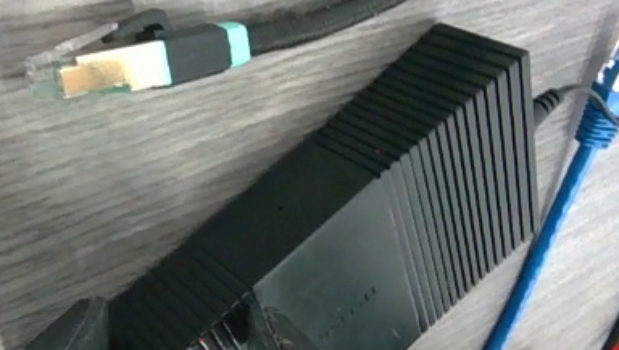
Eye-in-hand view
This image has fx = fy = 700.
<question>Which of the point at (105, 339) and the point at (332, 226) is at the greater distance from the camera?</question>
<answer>the point at (332, 226)</answer>
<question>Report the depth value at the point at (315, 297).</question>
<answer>163 millimetres</answer>
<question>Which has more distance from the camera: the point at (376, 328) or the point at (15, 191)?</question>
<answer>the point at (376, 328)</answer>
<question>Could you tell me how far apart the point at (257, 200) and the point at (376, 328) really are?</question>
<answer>49 millimetres</answer>
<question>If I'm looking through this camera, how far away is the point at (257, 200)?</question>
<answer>164 millimetres</answer>
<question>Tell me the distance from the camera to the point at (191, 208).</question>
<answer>161 millimetres</answer>
